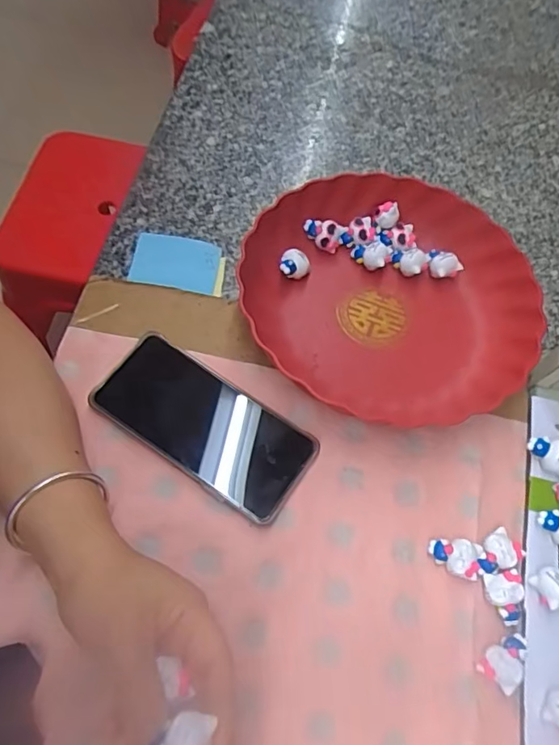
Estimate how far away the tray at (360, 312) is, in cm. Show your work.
Endpoints: (239, 299), (542, 299)
Real size ≈ 25.8 cm
Size in the image = 542 − 239 = 303 px
Focal length ≈ 540 px
Distance from the camera = focal length × real size / size in the image = 540 × 25.8 / 303 = 46.0 cm
